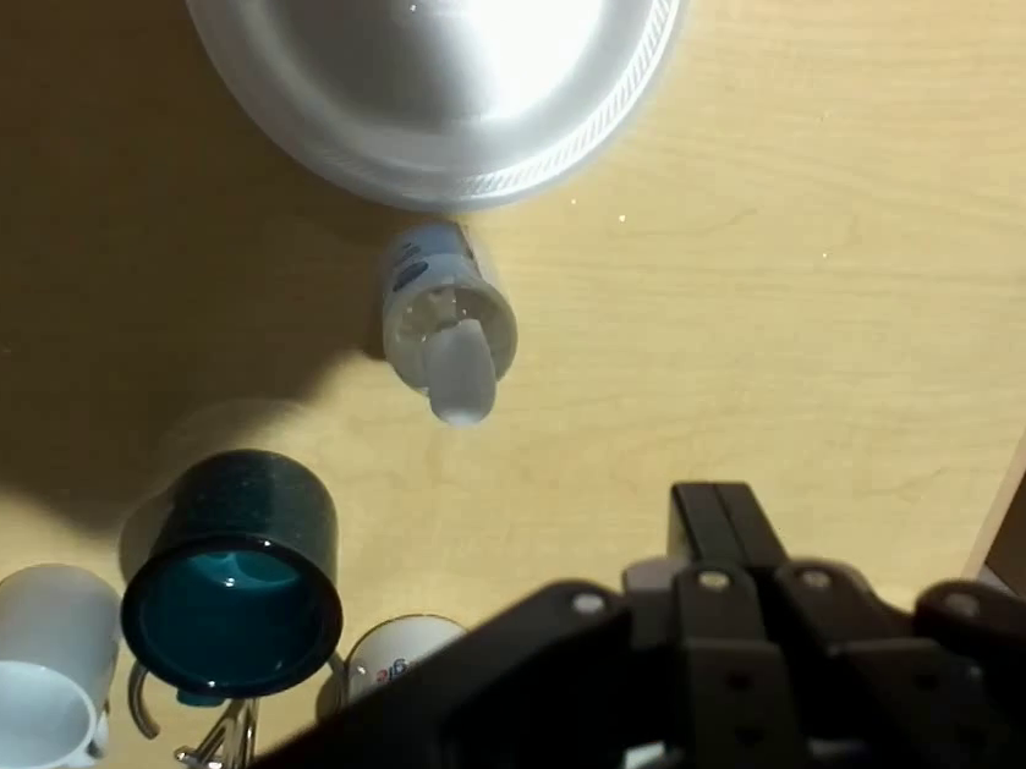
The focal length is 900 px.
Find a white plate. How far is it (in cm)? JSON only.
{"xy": [438, 99], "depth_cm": 42.5}
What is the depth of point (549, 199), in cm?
46.6
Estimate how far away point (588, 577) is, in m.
0.598
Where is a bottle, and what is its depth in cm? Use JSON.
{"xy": [449, 322], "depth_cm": 37.0}
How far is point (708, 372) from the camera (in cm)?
53.5
